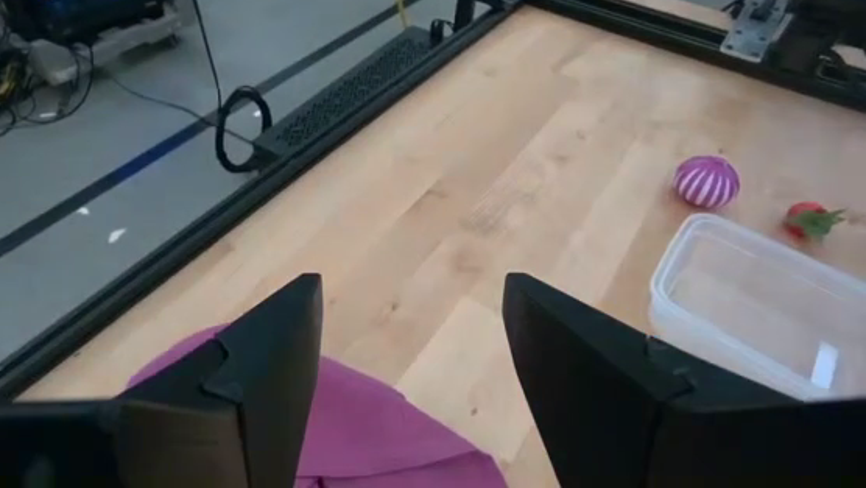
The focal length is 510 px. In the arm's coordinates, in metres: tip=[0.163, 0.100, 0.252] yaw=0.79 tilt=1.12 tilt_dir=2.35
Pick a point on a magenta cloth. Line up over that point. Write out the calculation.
Magenta cloth: at (338, 426)
Spot straight below the gripper: below the picture
Offset right in the picture ≈ -0.027 m
Offset up in the picture ≈ 0.065 m
Picture right, in the arm's axes = (cos(yaw), sin(yaw)) = (cos(0.79), sin(0.79)) = (0.704, 0.710)
Picture up, in the arm's axes = (-sin(yaw), cos(yaw)) = (-0.710, 0.704)
Move = offset right × picture right + offset up × picture up = -0.027 × (0.704, 0.710) + 0.065 × (-0.710, 0.704) = (-0.065, 0.027) m
Goal = tip + move = (0.163, 0.100) + (-0.065, 0.027) = (0.098, 0.127) m
Length of the move = √((-0.065)² + 0.027²) = 0.070 m
Lined up already (within 0.02 m)? 0.070 ≥ 0.02, so no
